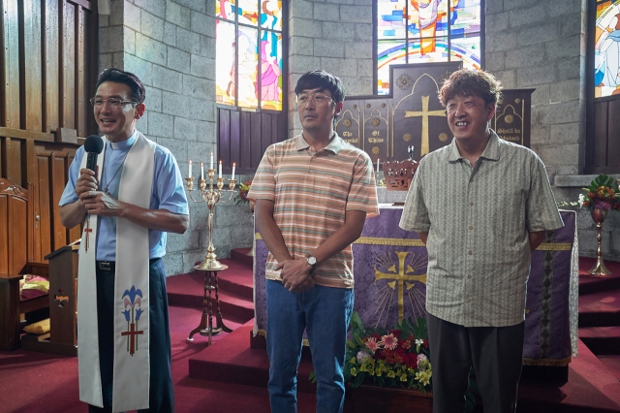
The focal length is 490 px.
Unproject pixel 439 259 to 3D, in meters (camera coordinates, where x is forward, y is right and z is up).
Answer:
(1.74, 0.46, -0.19)

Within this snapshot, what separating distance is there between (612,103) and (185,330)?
5585 mm

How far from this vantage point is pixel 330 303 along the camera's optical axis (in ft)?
5.73

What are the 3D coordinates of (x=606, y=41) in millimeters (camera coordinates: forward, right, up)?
(6004, 3642, 2026)

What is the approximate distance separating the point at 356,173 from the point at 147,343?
3.39 ft

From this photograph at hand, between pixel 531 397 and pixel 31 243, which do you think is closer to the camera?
pixel 531 397

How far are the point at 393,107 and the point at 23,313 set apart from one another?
4287mm

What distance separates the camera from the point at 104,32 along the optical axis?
5.04m

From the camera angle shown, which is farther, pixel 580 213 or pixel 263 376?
pixel 580 213

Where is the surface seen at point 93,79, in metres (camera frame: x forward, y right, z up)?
(5.02, -2.22, 1.30)

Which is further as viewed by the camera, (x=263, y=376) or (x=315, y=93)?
(x=263, y=376)

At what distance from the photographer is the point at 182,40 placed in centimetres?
584

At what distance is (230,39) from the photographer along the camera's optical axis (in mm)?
6621

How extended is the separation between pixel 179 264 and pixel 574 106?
17.2 ft

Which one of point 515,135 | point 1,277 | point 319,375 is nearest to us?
point 319,375

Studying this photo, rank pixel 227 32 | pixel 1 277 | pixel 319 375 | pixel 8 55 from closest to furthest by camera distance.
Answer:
pixel 319 375 → pixel 1 277 → pixel 8 55 → pixel 227 32

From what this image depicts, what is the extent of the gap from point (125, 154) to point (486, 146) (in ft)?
4.37

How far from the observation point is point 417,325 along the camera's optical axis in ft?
8.89

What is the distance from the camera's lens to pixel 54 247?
457cm

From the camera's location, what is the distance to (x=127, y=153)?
187 centimetres

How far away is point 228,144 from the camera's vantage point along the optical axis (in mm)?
6668

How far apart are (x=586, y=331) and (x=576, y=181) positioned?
2.76 meters

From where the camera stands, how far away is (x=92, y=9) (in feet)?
16.4
